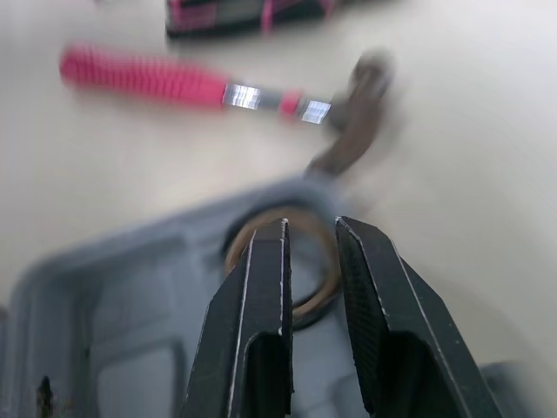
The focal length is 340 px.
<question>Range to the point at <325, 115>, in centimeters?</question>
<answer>It's 16.9 cm away.</answer>
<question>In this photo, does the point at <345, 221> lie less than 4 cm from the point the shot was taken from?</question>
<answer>nope</answer>
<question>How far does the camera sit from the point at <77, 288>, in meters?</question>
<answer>Looks like 0.133 m.</answer>
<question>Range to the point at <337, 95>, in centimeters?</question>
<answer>It's 18.4 cm away.</answer>
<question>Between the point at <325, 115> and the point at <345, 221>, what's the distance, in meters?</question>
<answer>0.096 m</answer>
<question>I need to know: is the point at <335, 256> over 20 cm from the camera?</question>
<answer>nope</answer>
